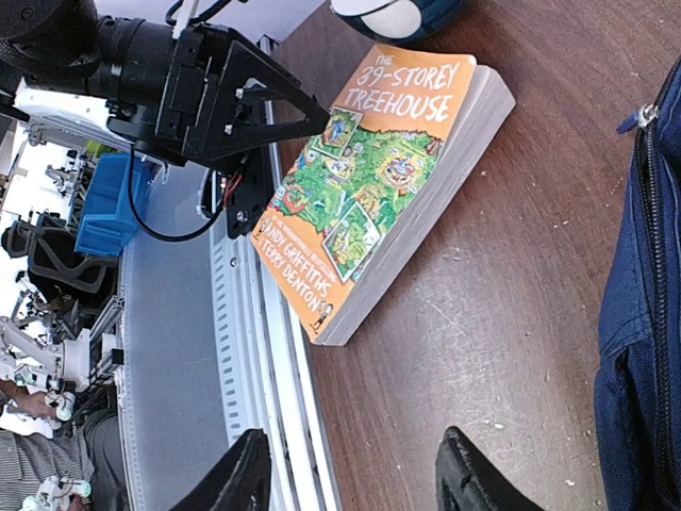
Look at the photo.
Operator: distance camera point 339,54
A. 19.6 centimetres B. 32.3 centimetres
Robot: B
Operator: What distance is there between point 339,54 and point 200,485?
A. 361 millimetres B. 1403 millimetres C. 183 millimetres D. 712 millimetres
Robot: A
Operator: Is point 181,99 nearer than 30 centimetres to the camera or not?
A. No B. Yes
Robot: B
